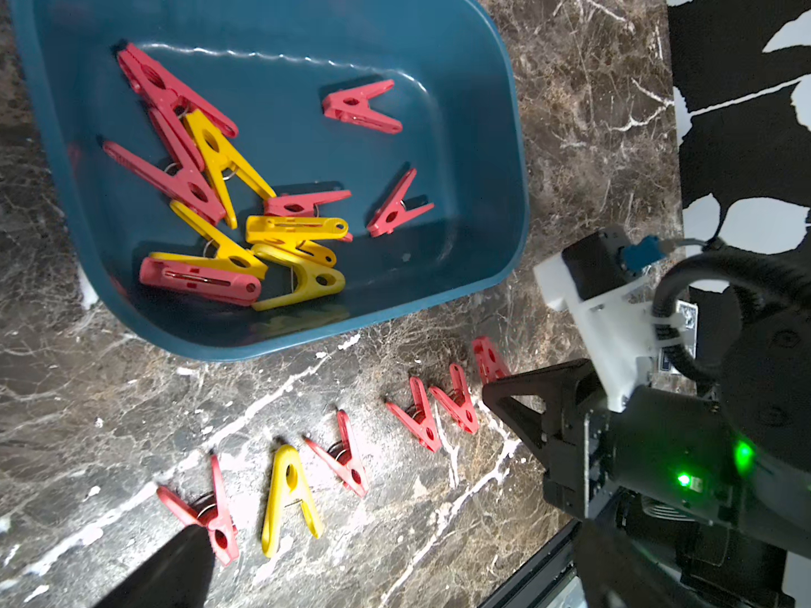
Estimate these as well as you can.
distance from fingertips to the red clothespin at pixel x=345, y=105 - 231 millimeters
the yellow clothespin at pixel x=289, y=489 along-axis offset from fingertips - 96 millimeters
lateral move to align with the yellow clothespin at pixel x=289, y=489 - 60 millimeters left
